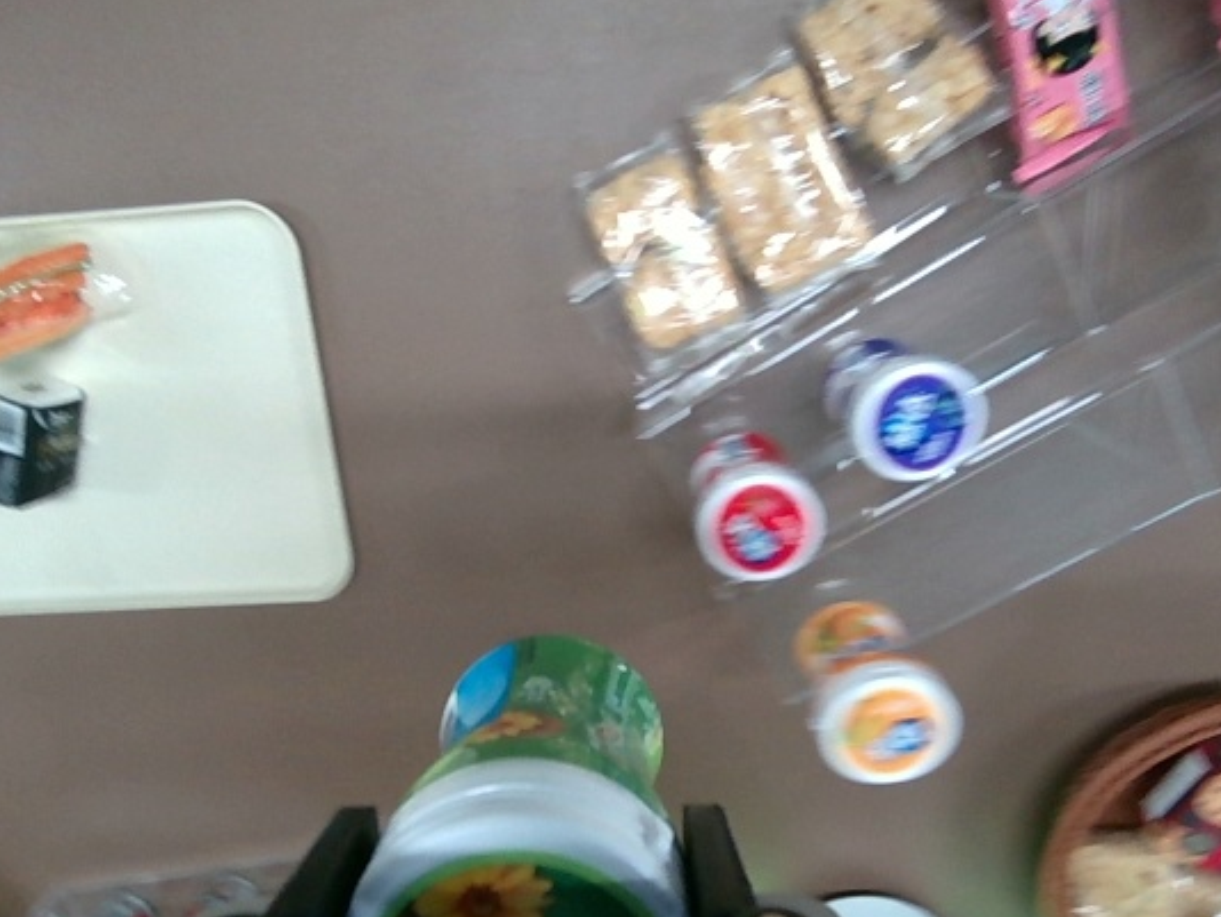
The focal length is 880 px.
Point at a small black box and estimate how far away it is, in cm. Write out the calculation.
Location: (35, 415)
Endpoints: (31, 500), (40, 382)
Span in pixels = sqrt((40 - 31)^2 + (500 - 382)^2) = 118 px
Physical span: about 7.7 cm
Distance = focal length * physical span / span in pixels = 880 * 7.7 / 118 = 57.4 cm
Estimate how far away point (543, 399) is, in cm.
57.3
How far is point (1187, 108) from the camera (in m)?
0.494
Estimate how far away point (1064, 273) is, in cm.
52.6
